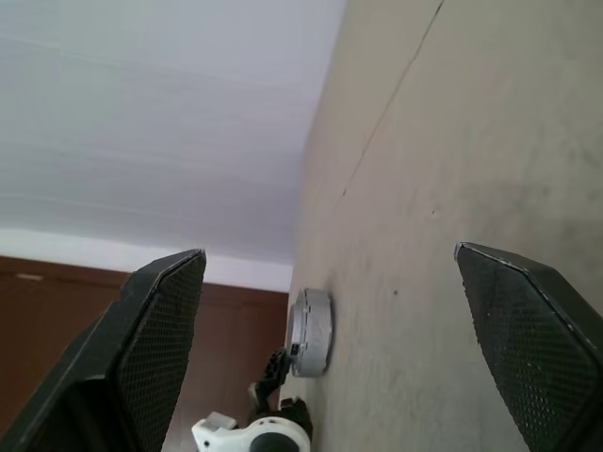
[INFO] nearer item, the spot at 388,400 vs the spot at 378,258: the spot at 388,400
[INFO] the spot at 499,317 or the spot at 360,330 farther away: the spot at 360,330
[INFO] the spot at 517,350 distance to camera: 7 centimeters
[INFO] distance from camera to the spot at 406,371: 19 centimeters
